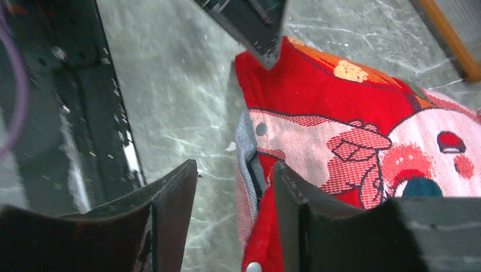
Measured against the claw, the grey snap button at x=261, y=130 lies right.
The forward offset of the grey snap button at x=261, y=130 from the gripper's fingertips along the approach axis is 86 mm.
